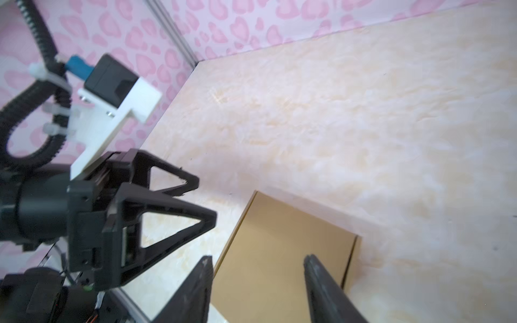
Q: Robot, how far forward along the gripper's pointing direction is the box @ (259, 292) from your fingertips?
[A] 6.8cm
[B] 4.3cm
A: A
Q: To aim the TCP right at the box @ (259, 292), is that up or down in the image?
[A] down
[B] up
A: A
